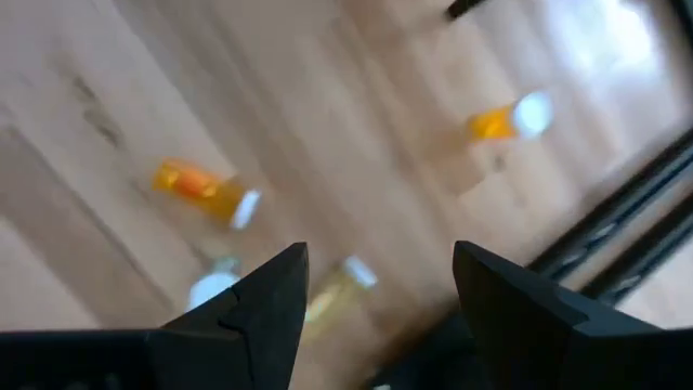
**If you start at the yellow bottle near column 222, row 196 and move toward the white cap near column 533, row 113 in the picture, do you go down or up?**
up

**If the white cap near column 533, row 113 stays put, which way does the yellow bottle go to reach it, right or left?**
right

